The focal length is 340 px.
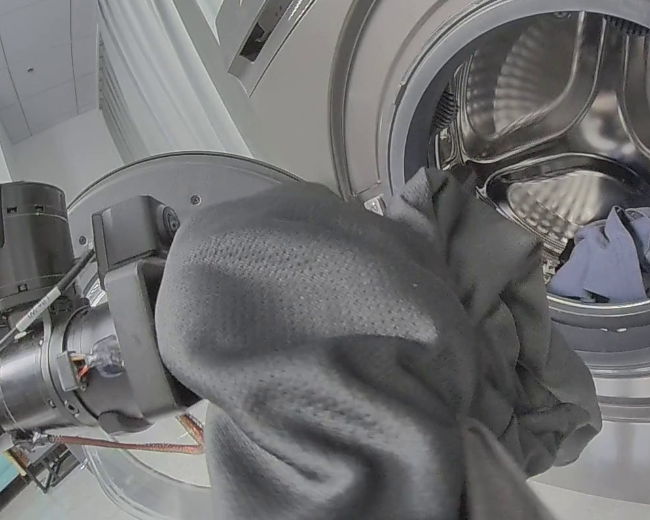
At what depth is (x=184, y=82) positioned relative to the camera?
1.397 meters

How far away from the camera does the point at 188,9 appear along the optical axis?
1186mm

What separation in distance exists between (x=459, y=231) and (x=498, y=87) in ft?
1.512

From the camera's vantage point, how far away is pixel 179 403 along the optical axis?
104 mm

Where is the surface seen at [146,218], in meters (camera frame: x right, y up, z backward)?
(-0.083, 0.018, -0.154)

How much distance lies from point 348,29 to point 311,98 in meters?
0.088

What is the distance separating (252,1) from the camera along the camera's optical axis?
30.2 centimetres

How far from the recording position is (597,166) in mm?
368

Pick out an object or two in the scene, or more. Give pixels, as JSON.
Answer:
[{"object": "cloth", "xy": [346, 416]}]

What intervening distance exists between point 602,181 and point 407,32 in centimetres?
38.1

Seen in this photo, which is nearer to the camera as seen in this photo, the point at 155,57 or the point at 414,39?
the point at 414,39

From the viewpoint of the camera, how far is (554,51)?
0.334 m

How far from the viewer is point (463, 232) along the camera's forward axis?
122 mm

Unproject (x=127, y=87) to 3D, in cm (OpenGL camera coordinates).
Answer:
(-150.1, 118.7, -223.8)

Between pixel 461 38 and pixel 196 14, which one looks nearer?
pixel 461 38

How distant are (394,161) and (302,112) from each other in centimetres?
12.6

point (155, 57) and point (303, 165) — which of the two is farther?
point (155, 57)

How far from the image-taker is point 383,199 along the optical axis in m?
0.340
